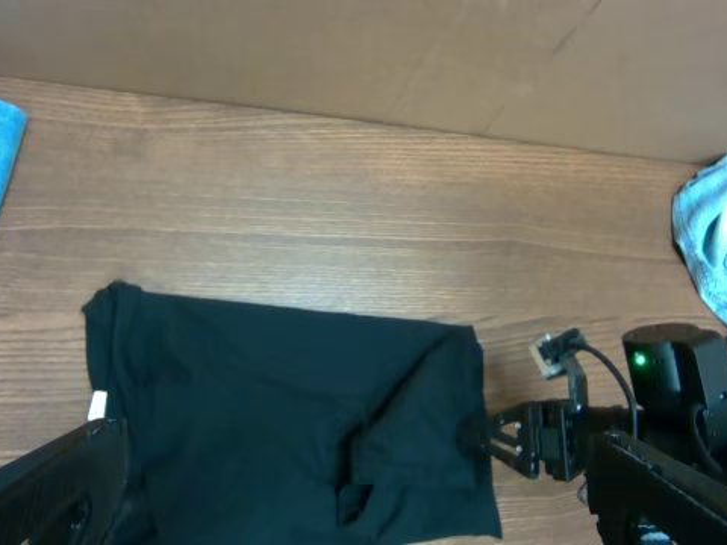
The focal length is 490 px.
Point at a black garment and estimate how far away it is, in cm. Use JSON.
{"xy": [300, 411], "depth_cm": 49.5}
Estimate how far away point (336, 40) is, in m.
0.505
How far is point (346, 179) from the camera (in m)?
0.604
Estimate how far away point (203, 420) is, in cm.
46.2
